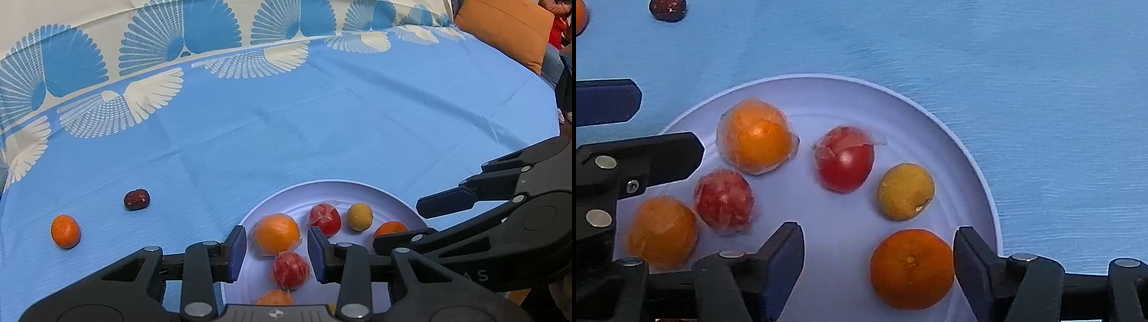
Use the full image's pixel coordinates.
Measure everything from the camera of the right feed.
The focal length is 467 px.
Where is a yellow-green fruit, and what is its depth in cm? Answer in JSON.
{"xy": [906, 191], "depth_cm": 21.3}
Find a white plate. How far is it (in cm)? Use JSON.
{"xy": [964, 158], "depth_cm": 21.7}
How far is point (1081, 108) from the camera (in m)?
0.259
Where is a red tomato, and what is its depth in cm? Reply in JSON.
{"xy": [844, 167], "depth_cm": 22.4}
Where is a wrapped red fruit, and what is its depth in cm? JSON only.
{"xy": [725, 200], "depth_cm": 21.5}
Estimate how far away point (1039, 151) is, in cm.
24.5
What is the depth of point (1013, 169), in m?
0.239
